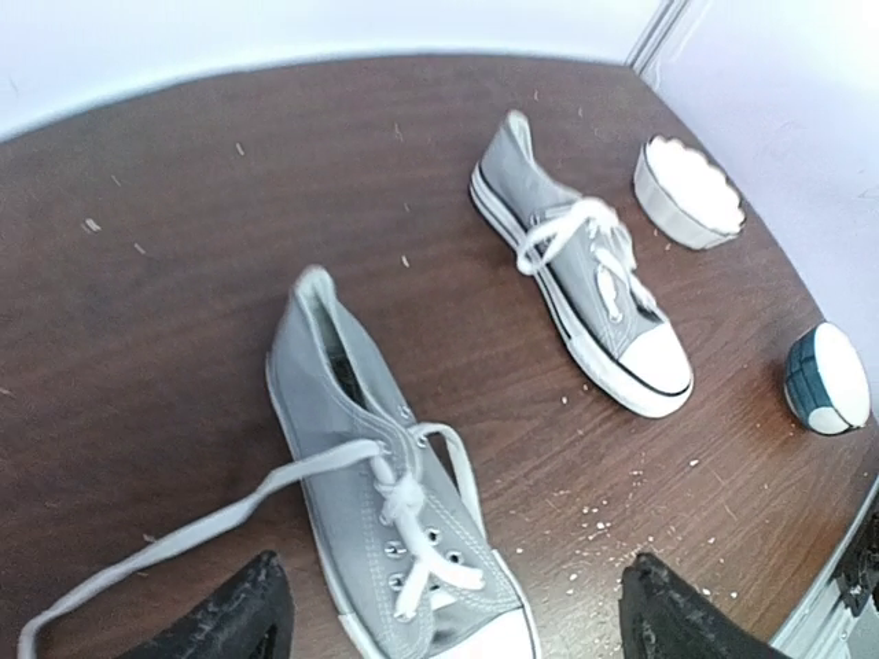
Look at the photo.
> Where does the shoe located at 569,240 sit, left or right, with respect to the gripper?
right
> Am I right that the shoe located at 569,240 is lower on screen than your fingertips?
no
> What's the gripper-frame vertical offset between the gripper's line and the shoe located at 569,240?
2.3 centimeters up
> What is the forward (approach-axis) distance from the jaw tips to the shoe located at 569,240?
25.3 centimeters
